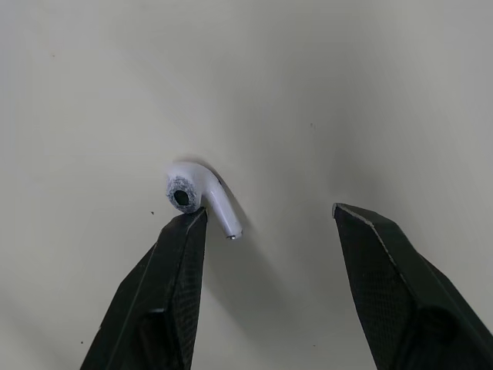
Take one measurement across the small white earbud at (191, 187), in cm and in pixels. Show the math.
True size: about 2.6 cm
Edge pixels: (167, 174), (234, 211)
Size in pixels = sqrt((234 - 167)^2 + (211 - 174)^2) = 77 px
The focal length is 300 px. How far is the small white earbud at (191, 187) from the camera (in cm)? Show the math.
Depth = focal length * true size / size in pixels = 300 * 2.6 / 77 = 10.1 cm
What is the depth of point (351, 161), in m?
0.101
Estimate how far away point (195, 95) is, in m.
0.093
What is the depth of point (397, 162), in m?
0.101
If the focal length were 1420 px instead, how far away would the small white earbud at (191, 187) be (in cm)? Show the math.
Depth = focal length * true size / size in pixels = 1420 * 2.6 / 77 = 47.9 cm
